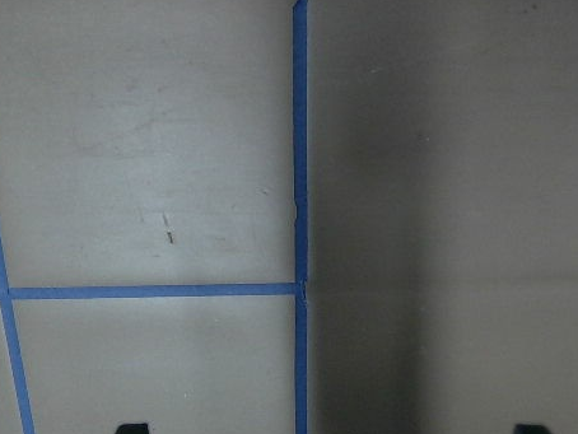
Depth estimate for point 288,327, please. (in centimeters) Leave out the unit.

49.2

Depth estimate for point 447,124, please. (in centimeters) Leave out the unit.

44.7

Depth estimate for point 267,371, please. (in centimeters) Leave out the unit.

50.4

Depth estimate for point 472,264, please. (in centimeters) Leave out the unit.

47.7

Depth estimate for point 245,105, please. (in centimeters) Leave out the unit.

44.1

